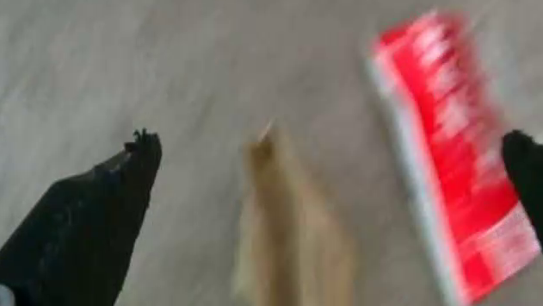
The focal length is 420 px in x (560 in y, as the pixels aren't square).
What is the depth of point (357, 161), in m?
0.303
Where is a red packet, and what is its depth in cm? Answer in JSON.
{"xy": [458, 158], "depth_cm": 28.0}
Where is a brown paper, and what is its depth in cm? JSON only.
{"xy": [298, 269], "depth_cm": 24.0}
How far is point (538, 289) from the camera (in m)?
0.272
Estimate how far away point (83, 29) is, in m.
0.347
